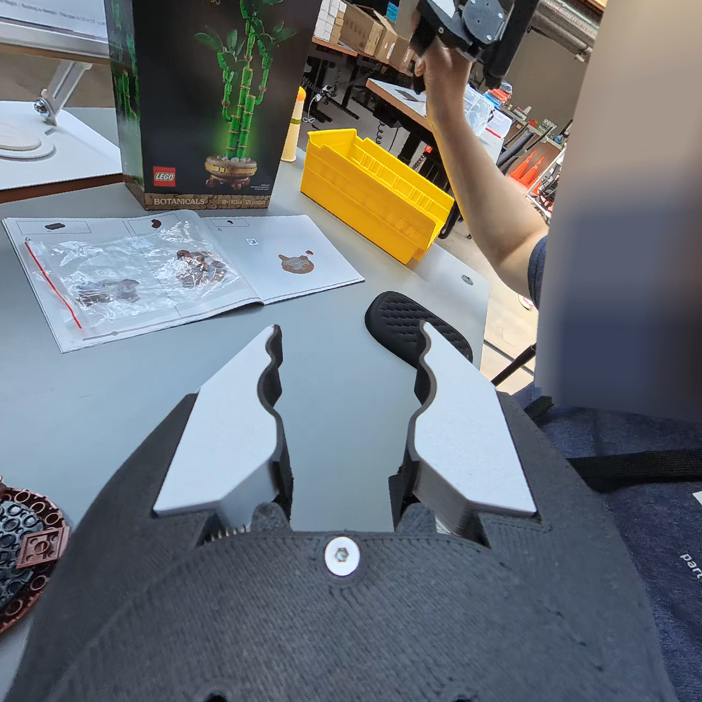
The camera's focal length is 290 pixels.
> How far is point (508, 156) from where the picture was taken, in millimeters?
Maybe 1541 millimeters.
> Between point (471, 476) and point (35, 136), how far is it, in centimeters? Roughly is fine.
It's about 59 centimeters.
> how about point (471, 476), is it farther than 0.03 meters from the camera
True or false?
true
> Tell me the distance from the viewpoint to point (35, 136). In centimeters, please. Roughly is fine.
Point (35, 136) sits about 37 centimeters away.
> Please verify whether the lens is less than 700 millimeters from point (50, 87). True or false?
true
